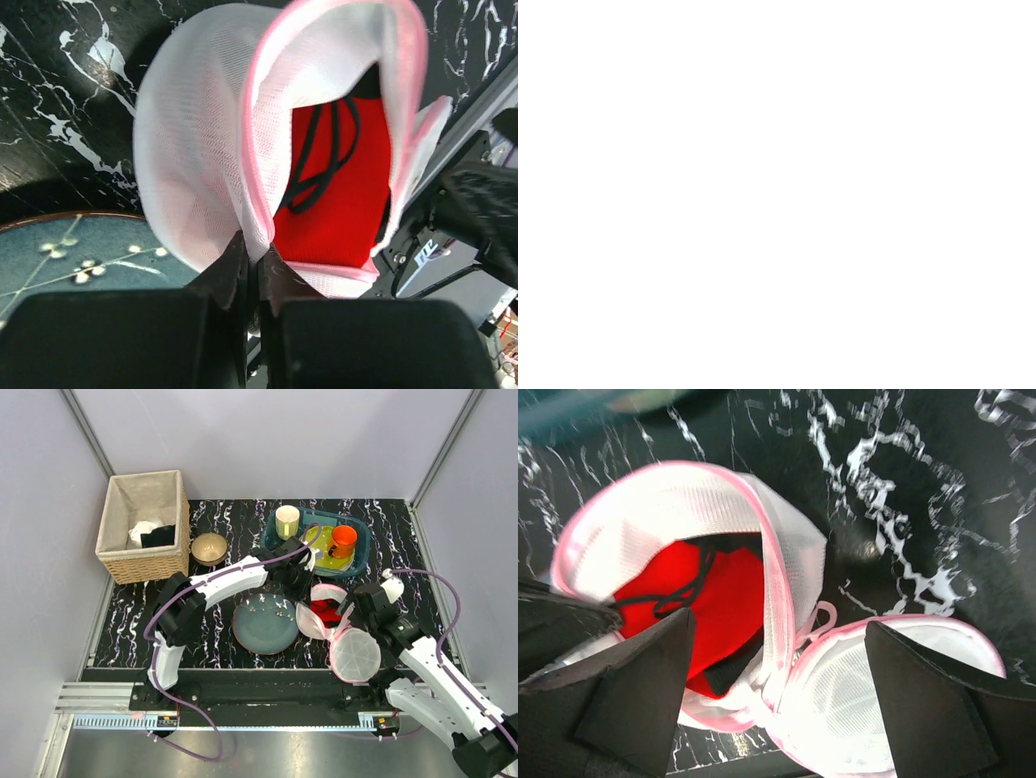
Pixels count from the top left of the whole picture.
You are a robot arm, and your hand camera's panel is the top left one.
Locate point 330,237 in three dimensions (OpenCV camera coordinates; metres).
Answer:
(0.037, 0.021, 0.168)

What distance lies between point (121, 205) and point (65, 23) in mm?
102

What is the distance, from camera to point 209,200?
14.2cm

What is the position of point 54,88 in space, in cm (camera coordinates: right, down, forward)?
(-10.6, -5.7, 16.1)

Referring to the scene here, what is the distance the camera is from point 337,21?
0.130 m

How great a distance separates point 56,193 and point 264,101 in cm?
13.7

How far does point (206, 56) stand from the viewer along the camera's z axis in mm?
141

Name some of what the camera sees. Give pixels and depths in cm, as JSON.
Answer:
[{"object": "bra", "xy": [343, 203], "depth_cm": 17.6}]

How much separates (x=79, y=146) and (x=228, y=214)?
105 millimetres

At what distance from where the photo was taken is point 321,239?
6.54 inches

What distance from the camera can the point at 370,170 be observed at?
0.182 meters

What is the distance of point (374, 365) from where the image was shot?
3.0 cm

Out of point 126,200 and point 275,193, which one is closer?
point 275,193

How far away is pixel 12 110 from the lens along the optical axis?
0.513ft

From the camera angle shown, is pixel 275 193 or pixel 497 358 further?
pixel 497 358

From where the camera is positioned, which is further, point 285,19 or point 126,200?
point 126,200

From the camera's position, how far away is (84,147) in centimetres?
17.8

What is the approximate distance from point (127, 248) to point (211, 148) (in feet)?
0.341
